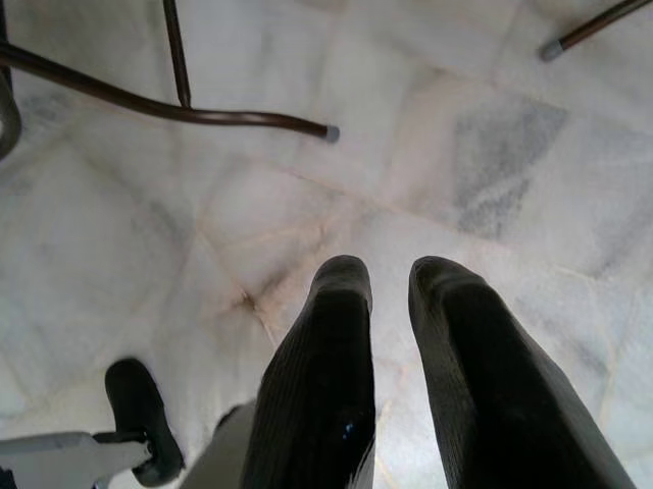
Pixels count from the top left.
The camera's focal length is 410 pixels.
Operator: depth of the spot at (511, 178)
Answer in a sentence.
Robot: The picture puts the spot at (511, 178) at a depth of 670 millimeters.
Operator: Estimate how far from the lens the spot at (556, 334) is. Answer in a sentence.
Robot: The picture puts the spot at (556, 334) at a depth of 633 millimeters.
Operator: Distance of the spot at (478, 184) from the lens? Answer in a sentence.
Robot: The spot at (478, 184) has a depth from the camera of 673 millimeters.
